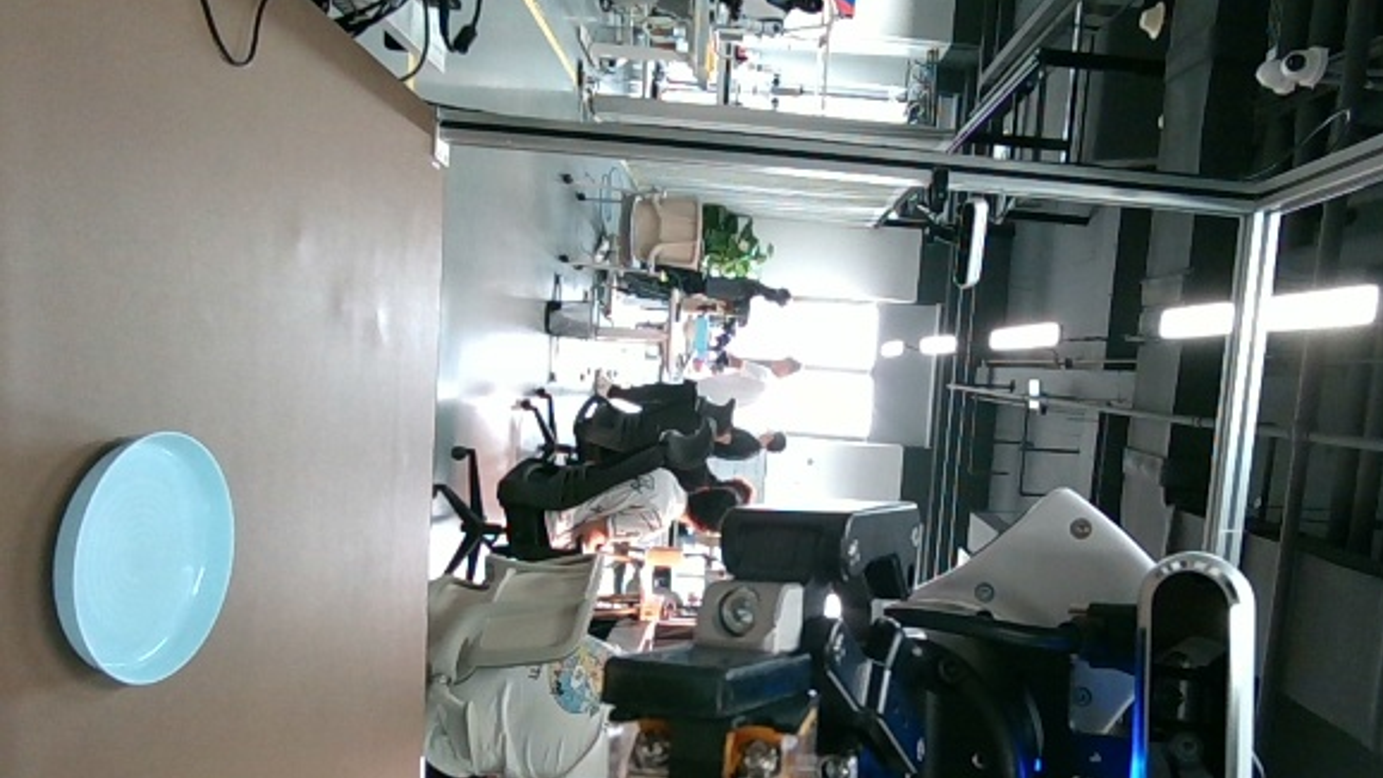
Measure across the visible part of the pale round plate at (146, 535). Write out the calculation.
Actual span ~ 17.8 cm
Edge pixels: (144, 437), (144, 683)
Apparent span = 683 - 437 = 246 px
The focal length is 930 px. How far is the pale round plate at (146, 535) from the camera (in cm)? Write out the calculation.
Depth = focal length * actual span / apparent span = 930 * 17.8 / 246 = 67.3 cm
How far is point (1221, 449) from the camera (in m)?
1.34
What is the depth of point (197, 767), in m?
0.77
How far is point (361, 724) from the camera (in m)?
1.12
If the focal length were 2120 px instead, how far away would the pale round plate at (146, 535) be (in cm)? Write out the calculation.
Depth = focal length * actual span / apparent span = 2120 * 17.8 / 246 = 153.4 cm
